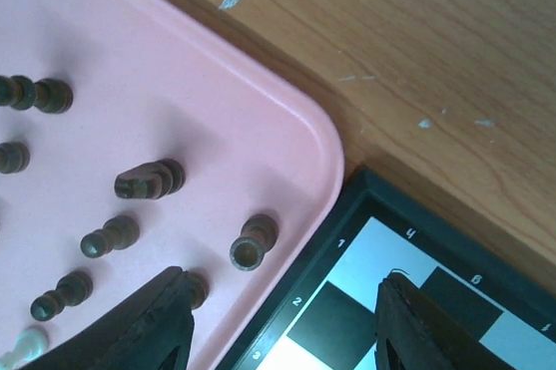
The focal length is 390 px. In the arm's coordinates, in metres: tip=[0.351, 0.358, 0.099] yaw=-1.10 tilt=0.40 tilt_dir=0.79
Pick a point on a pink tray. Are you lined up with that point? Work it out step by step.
Pink tray: pixel (164, 89)
Going straight down, the gripper lands at: (310, 223)
Offset right in the image ~ -0.068 m
Offset up in the image ~ 0.057 m
Image right, in the arm's axes = (cos(yaw), sin(yaw)) = (cos(-1.10), sin(-1.10)) = (0.454, -0.891)
Image up, in the arm's axes = (-sin(yaw), cos(yaw)) = (0.891, 0.454)
Move = offset right * image right + offset up * image up = -0.068 * (0.454, -0.891) + 0.057 * (0.891, 0.454) = (0.020, 0.086) m
Target = tip + move = (0.351, 0.358) + (0.020, 0.086) = (0.371, 0.444) m
Length of the move = sqrt(0.020**2 + 0.086**2) = 0.088 m
Lined up (within 0.02 m)? 0.088 >= 0.02, so no
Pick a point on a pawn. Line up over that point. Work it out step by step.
Pawn: pixel (75, 286)
Going straight down, the gripper lands at: (310, 223)
Offset right in the image ~ -0.112 m
Offset up in the image ~ -0.036 m
Image right, in the arm's axes = (cos(yaw), sin(yaw)) = (cos(-1.10), sin(-1.10)) = (0.454, -0.891)
Image up, in the arm's axes = (-sin(yaw), cos(yaw)) = (0.891, 0.454)
Move = offset right * image right + offset up * image up = -0.112 * (0.454, -0.891) + (-0.036) * (0.891, 0.454) = (-0.083, 0.083) m
Target = tip + move = (0.351, 0.358) + (-0.083, 0.083) = (0.268, 0.441) m
Length of the move = sqrt((-0.083)**2 + 0.083**2) = 0.117 m
Lined up before moving (within 0.02 m)? 0.117 >= 0.02, so no
